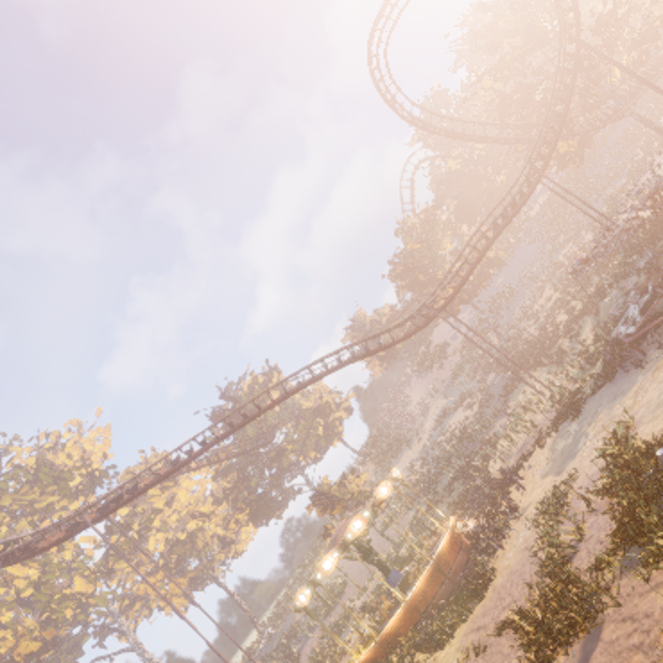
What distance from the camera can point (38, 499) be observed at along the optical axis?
56561 mm

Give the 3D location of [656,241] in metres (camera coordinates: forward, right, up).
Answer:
(32.78, 20.25, 5.61)

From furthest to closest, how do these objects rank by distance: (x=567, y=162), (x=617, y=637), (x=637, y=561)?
1. (x=567, y=162)
2. (x=637, y=561)
3. (x=617, y=637)

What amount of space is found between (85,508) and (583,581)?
28.8m

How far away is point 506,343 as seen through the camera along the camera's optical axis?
56.6m

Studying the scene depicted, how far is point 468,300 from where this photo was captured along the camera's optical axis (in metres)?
52.7

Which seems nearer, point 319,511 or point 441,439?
point 319,511

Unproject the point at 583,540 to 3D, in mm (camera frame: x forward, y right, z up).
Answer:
(14794, 6623, -5363)

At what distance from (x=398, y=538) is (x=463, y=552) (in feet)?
63.2

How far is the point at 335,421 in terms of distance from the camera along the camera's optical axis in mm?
63848

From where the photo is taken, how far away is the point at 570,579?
1316 cm

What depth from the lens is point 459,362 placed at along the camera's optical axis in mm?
65066

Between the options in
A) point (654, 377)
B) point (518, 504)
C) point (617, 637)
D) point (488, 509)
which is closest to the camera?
point (617, 637)

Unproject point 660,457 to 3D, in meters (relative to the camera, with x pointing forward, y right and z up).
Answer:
(13.44, 8.08, -3.06)

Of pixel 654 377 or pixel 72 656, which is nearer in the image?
pixel 654 377

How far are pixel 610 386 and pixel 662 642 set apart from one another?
16.3 m

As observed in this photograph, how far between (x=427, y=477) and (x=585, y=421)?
1146 inches

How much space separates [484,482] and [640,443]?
1973 centimetres

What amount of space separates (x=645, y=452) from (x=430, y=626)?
495 inches

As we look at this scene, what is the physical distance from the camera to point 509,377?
46.3m

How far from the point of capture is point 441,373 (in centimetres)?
7189

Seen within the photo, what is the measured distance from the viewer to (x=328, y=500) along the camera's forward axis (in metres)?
46.5

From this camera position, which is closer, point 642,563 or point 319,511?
point 642,563
